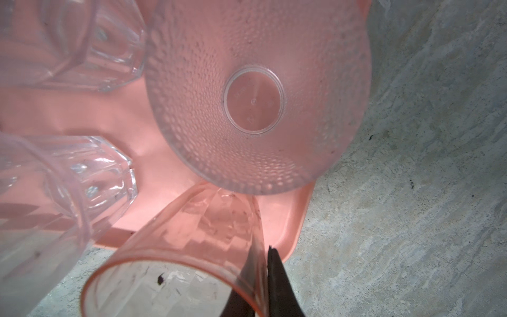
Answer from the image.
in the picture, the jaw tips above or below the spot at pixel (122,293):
above
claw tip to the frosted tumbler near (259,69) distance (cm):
12
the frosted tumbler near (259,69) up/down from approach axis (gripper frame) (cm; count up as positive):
8
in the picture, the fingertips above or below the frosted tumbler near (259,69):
below
